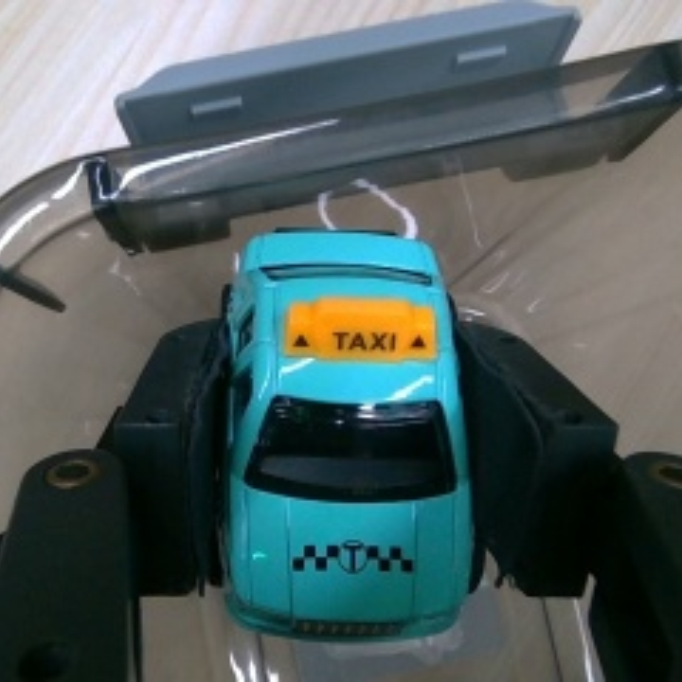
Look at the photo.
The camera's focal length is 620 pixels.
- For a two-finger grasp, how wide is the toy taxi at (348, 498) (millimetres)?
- 34mm wide.
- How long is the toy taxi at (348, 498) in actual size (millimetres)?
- I'd guess 68mm.
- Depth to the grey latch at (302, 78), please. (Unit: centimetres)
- The depth is 11cm.
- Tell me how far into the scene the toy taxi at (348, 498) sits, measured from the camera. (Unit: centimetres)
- Roughly 9cm from the viewpoint.
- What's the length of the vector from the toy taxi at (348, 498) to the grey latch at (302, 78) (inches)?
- ~3in
